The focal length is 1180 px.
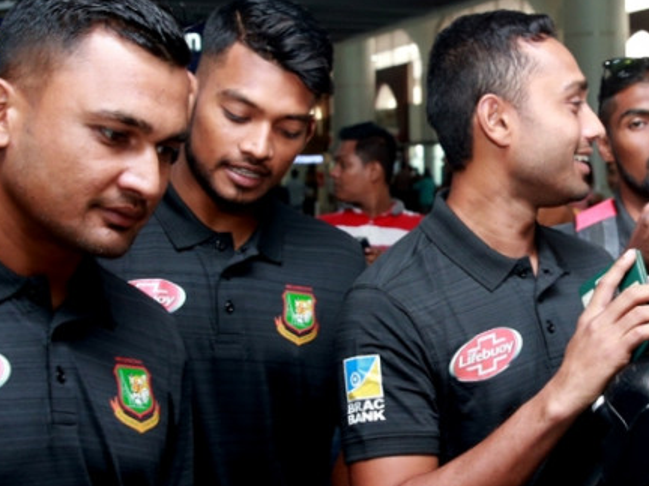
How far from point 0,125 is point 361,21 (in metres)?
14.2

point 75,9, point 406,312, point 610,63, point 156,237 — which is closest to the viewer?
point 75,9

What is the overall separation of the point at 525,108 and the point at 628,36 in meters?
18.5

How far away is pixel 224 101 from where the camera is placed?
217 cm

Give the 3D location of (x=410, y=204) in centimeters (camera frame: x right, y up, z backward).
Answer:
(105, 46, -1438)

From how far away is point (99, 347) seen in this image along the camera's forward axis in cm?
151

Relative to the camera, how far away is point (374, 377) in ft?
5.72

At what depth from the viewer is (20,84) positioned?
150cm

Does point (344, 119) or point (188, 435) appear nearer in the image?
point (188, 435)

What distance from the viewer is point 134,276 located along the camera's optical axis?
2.14 m

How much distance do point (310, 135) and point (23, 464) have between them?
105 centimetres

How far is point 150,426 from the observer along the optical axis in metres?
1.51

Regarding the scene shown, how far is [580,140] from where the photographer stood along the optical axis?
77.0 inches

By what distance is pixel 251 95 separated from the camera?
2.15 m

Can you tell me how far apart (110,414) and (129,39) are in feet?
1.49

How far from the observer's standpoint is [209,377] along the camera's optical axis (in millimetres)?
2068

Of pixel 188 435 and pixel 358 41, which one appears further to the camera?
pixel 358 41

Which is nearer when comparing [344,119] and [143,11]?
[143,11]

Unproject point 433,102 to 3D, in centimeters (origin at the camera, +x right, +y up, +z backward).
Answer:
(20, 25, -212)

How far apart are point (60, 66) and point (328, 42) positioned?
880 millimetres

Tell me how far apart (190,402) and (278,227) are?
26.9 inches

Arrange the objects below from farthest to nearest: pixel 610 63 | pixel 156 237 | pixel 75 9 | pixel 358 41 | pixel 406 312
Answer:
pixel 358 41 > pixel 610 63 > pixel 156 237 > pixel 406 312 > pixel 75 9

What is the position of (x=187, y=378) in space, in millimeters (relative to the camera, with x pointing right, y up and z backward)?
(-184, -186, -1633)
